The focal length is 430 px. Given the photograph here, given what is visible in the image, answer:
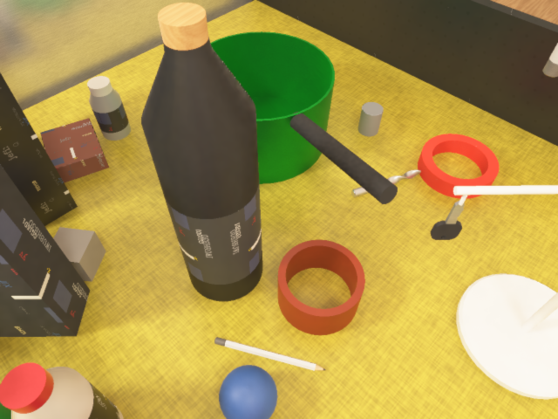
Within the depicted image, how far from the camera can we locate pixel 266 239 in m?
0.54

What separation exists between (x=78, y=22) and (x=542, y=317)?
766 mm

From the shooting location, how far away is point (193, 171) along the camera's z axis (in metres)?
0.32

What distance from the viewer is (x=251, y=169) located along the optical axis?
353mm

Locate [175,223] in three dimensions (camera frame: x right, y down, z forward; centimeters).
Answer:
(-9.5, 1.2, 39.3)

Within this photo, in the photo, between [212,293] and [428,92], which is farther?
[428,92]

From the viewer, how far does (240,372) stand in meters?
0.39

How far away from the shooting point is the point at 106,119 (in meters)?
0.62

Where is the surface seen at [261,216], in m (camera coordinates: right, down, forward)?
(-0.022, 0.009, 0.563)

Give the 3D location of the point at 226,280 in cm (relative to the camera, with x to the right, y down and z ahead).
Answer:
(-5.5, 7.5, 45.0)

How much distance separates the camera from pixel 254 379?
38.3 cm

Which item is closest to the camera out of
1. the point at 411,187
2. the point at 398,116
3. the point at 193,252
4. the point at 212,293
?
the point at 193,252

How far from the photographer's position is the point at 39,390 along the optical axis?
286mm

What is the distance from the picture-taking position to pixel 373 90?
2.403ft

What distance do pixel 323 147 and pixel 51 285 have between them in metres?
0.31

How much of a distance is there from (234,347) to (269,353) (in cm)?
3.7

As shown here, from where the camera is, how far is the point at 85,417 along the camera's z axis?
0.33m

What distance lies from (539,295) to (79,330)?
508 mm

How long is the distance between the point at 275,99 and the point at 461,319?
0.44 m

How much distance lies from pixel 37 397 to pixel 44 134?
0.44 m

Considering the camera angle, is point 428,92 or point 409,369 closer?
point 409,369

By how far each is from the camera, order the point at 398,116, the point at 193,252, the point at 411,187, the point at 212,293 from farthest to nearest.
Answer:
the point at 398,116 > the point at 411,187 > the point at 212,293 > the point at 193,252

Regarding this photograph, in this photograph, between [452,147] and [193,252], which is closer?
[193,252]
